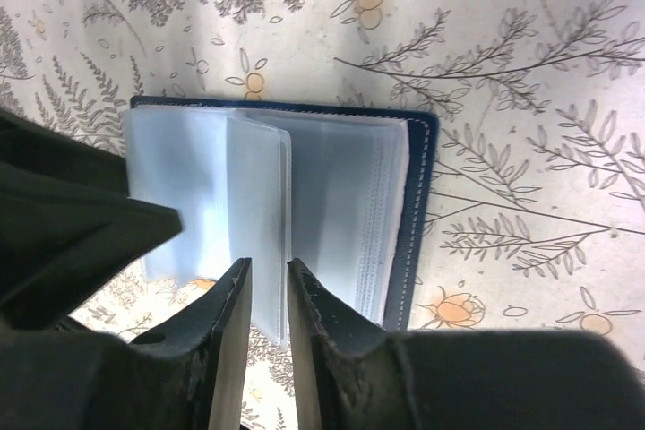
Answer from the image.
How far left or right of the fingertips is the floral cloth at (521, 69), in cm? Estimate: 8.6 centimeters right.
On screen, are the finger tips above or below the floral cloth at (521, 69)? The finger tips appear below the floral cloth at (521, 69) in the frame.
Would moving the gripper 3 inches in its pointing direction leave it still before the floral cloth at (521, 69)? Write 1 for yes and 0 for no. 0
